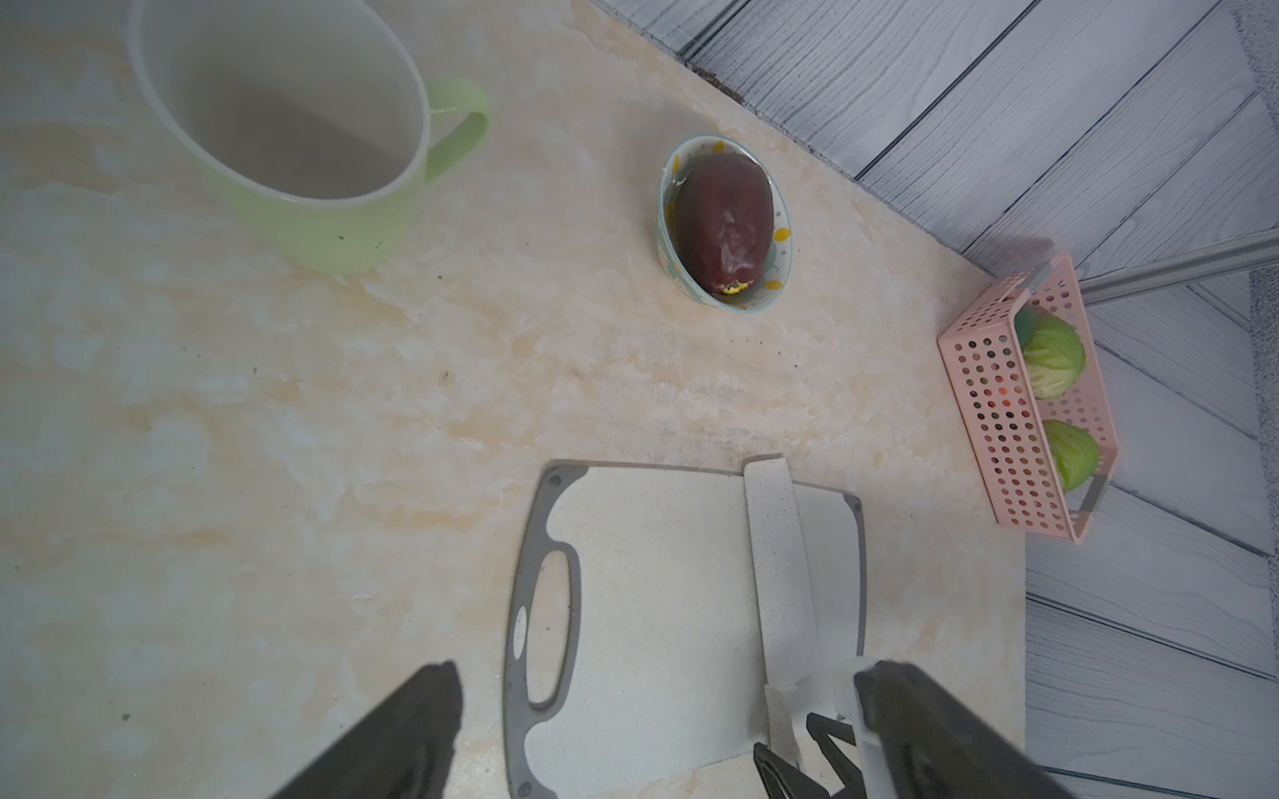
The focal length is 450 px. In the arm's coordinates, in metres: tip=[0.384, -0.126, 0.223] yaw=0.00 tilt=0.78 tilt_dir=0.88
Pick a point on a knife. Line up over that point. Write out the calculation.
Knife: at (778, 553)
Going straight down, the gripper lands at: (470, 538)
Offset right in the picture ~ 0.256 m
Offset up in the picture ~ -0.033 m
Picture right, in the arm's axes = (cos(yaw), sin(yaw)) = (cos(0.00), sin(0.00)) = (1.000, 0.000)
Picture up, in the arm's axes = (-sin(yaw), cos(yaw)) = (0.000, 1.000)
Move = offset right * picture right + offset up * picture up = 0.256 * (1.000, 0.000) + (-0.033) * (0.000, 1.000) = (0.256, -0.033) m
Goal = tip + move = (0.384, -0.126) + (0.256, -0.033) = (0.640, -0.159) m
Length of the move = sqrt(0.256**2 + (-0.033)**2) = 0.258 m
Lined up before moving (within 0.02 m)? 0.258 >= 0.02, so no
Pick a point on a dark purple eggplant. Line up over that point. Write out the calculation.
Dark purple eggplant: at (723, 214)
Going straight down, the gripper lands at: (470, 538)
Offset right in the picture ~ 0.138 m
Offset up in the picture ~ 0.195 m
Picture right, in the arm's axes = (cos(yaw), sin(yaw)) = (cos(0.00), sin(0.00)) = (1.000, 0.000)
Picture up, in the arm's axes = (-sin(yaw), cos(yaw)) = (0.000, 1.000)
Move = offset right * picture right + offset up * picture up = 0.138 * (1.000, 0.000) + 0.195 * (0.000, 1.000) = (0.138, 0.195) m
Goal = tip + move = (0.384, -0.126) + (0.138, 0.195) = (0.522, 0.069) m
Length of the move = sqrt(0.138**2 + 0.195**2) = 0.239 m
Lined up before moving (within 0.02 m)? 0.239 >= 0.02, so no
